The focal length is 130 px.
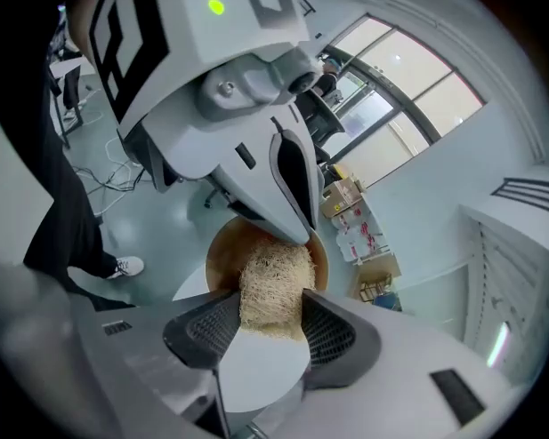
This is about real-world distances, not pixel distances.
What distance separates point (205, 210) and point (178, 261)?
0.476 meters

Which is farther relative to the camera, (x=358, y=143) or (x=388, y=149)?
(x=358, y=143)

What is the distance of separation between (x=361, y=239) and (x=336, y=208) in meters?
0.674

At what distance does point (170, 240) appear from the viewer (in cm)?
80.1

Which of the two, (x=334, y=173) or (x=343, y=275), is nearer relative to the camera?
(x=343, y=275)

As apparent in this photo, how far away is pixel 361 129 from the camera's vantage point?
226.3 centimetres

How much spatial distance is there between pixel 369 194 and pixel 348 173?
0.696m

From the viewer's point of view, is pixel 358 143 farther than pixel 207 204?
Yes

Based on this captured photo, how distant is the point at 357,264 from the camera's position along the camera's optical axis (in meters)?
2.541

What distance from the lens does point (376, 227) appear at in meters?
2.099

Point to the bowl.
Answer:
[222, 255]

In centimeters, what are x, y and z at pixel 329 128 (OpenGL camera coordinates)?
(21.9, 36.2, -45.4)

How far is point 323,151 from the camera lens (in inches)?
22.15

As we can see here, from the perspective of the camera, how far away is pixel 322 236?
204.0 cm

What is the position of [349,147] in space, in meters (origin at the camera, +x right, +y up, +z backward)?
(1.641, 1.577, -2.541)

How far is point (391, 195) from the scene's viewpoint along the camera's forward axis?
2.059 metres

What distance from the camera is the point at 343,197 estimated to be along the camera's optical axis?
6.921ft

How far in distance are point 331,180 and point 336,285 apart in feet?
6.787
